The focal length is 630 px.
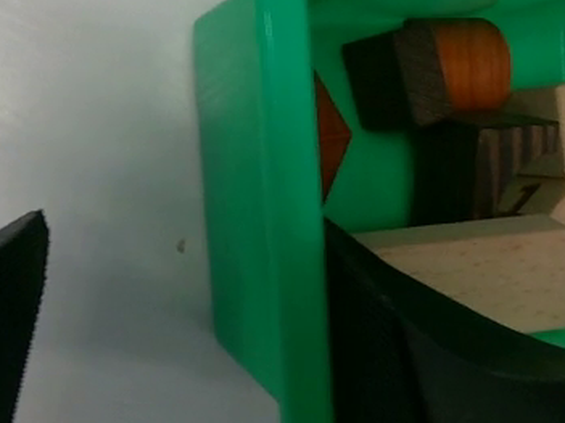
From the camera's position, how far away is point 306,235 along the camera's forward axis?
11.9cm

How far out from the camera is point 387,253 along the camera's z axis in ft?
0.541

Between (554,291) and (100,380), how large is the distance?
0.131 metres

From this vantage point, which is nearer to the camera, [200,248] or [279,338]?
[279,338]

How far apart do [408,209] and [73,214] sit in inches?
4.27

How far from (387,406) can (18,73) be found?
0.446ft

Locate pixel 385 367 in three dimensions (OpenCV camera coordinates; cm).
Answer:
(1.4, 2.1, 9.1)

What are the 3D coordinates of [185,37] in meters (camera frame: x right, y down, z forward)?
(-0.030, -0.053, 0.188)

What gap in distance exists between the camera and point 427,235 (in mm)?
176

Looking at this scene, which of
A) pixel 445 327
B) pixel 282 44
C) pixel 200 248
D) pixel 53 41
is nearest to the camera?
pixel 445 327

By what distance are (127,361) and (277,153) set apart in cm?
10.3

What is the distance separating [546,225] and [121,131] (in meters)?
0.124

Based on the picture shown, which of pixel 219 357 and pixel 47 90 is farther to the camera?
pixel 219 357

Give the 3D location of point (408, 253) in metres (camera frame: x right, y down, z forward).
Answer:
(0.031, 0.010, 0.167)

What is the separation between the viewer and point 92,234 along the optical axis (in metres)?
0.182

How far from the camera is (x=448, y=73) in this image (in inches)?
7.60

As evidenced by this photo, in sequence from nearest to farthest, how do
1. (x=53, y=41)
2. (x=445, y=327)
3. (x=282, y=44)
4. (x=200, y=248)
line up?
1. (x=445, y=327)
2. (x=282, y=44)
3. (x=53, y=41)
4. (x=200, y=248)

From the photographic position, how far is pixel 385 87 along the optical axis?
197mm

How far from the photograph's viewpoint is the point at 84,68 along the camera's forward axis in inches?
6.95

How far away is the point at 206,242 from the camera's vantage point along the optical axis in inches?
7.71

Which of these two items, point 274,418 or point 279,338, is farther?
point 274,418

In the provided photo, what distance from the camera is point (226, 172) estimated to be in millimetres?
173

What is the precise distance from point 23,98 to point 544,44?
0.181 metres
